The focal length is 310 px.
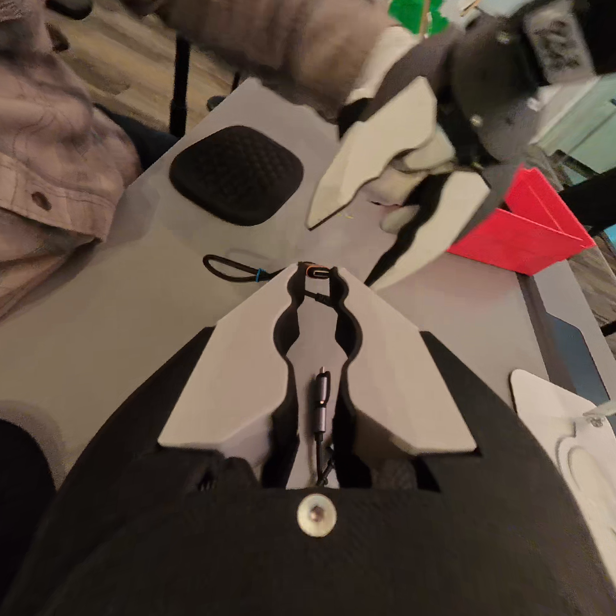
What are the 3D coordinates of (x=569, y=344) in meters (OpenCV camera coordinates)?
(0.417, 0.057, 0.493)

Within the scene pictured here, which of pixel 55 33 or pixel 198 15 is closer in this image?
pixel 198 15

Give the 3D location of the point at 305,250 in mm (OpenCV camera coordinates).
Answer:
(-4, -70, 380)

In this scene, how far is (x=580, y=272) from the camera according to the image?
251.7 centimetres

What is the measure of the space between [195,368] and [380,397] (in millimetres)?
47

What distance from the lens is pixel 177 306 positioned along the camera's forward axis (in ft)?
0.922

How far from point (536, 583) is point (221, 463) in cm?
5.3

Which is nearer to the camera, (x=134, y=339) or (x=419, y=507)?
(x=419, y=507)

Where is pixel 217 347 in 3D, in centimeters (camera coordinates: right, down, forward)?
(-2.5, 1.1, 8.8)

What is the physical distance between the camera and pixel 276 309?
102 millimetres

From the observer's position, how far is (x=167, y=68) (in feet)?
6.016

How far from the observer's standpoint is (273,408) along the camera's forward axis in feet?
0.235

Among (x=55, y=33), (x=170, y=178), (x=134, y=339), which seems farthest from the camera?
(x=55, y=33)

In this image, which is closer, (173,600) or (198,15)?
(173,600)

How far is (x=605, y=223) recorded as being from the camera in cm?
124.4

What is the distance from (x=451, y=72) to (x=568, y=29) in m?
0.050

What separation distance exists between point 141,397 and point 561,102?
18.580 ft

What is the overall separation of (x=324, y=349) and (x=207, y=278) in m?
0.134

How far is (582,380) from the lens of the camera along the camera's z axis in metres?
0.452

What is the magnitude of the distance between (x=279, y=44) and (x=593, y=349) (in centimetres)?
62.9

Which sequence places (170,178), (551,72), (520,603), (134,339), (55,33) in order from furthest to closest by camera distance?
1. (55,33)
2. (170,178)
3. (134,339)
4. (551,72)
5. (520,603)

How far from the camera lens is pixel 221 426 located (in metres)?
0.068

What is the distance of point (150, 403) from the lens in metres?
0.073
